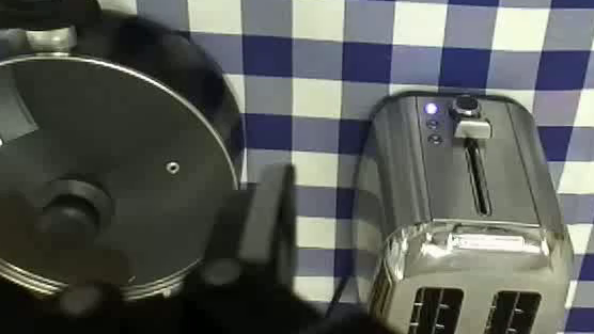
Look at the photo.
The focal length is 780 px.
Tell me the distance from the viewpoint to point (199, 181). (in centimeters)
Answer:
63.7 cm
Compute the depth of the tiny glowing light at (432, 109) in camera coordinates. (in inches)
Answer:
26.2 in
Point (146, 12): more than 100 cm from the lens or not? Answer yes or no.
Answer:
no
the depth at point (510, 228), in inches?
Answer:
22.2 in
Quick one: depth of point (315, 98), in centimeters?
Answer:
70.5 cm
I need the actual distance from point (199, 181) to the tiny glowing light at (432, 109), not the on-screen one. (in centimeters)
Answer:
20.5 cm
